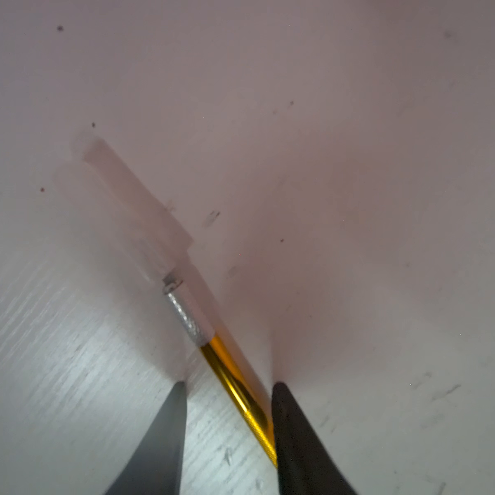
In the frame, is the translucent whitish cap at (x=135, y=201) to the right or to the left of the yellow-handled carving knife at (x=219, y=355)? Left
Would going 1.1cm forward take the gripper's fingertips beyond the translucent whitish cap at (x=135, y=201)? No
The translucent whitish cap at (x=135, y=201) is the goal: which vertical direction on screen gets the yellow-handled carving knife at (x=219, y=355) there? Up
